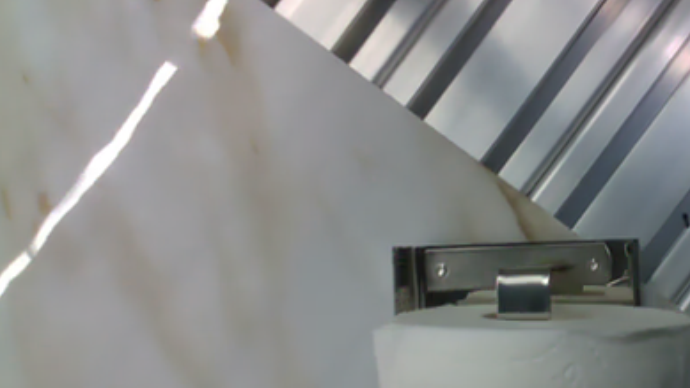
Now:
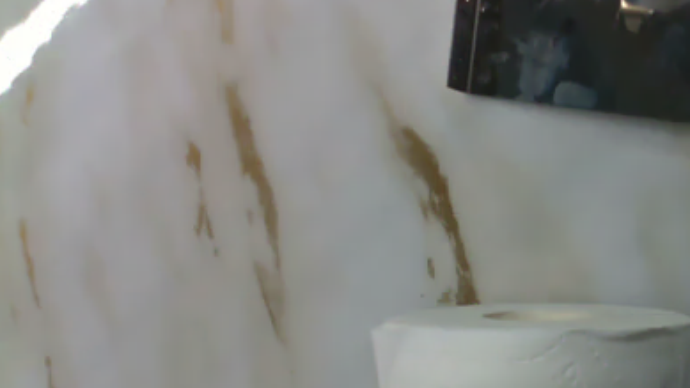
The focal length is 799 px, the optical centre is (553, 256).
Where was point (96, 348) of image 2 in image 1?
out of view
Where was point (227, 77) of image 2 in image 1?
out of view
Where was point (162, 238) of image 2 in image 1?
out of view
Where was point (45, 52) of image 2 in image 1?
out of view
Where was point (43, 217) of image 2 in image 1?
out of view
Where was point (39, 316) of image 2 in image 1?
out of view
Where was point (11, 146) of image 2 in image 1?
out of view
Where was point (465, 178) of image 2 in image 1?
out of view
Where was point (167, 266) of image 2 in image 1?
out of view
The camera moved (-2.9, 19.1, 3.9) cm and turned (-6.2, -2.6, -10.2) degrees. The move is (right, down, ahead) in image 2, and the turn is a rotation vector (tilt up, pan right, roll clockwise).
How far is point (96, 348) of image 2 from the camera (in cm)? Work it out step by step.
Match in image 1: out of view, so can't triangulate
Estimated depth ≈ 34.7 cm
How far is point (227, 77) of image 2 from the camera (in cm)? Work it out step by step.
Match in image 1: out of view, so can't triangulate
Estimated depth ≈ 33.1 cm
